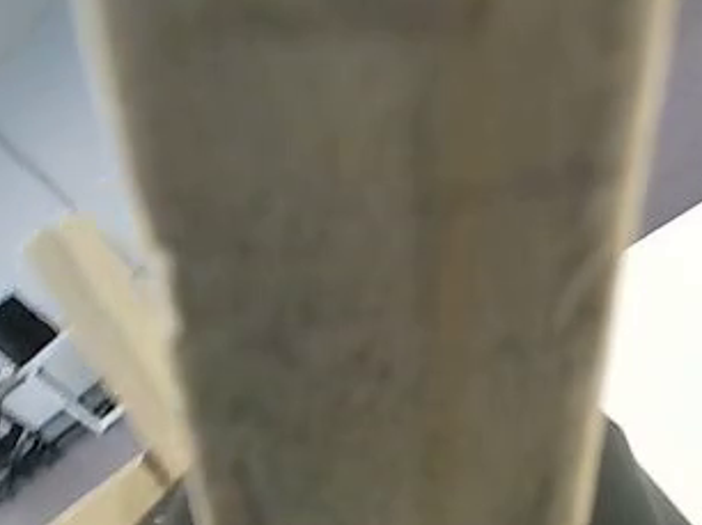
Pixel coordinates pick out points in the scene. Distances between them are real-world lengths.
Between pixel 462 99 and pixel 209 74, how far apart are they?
0.055 ft

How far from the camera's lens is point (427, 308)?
52mm

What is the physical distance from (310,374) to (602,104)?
2.9 cm

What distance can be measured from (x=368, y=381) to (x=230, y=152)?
2.0 centimetres

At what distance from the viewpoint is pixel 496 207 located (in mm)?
50

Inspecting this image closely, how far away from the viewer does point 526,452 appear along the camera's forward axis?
5.5 centimetres

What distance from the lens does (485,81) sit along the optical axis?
1.90 inches

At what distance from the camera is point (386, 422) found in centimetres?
5.5

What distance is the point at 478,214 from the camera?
5.1 cm

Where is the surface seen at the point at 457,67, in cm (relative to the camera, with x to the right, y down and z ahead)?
(0.7, -1.3, 4.8)

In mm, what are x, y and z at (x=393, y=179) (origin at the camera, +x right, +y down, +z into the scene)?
(3, -6, 50)

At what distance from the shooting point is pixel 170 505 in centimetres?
6.9

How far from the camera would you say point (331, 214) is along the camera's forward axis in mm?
51

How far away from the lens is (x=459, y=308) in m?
0.052

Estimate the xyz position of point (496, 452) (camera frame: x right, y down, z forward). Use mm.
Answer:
(12, 16, 56)
